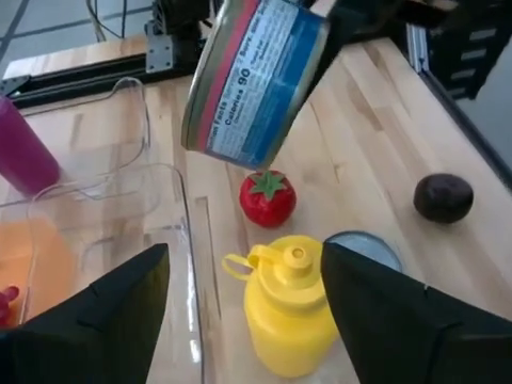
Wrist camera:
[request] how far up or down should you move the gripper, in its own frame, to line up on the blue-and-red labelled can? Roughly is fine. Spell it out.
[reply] up: fifty-six millimetres
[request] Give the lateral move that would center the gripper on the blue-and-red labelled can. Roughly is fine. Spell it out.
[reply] right: six millimetres
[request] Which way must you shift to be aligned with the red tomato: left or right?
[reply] right
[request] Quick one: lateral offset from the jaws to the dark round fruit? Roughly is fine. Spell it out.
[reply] right: two hundred thirty-four millimetres
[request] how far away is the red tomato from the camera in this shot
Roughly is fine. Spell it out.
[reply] three hundred eighty-eight millimetres
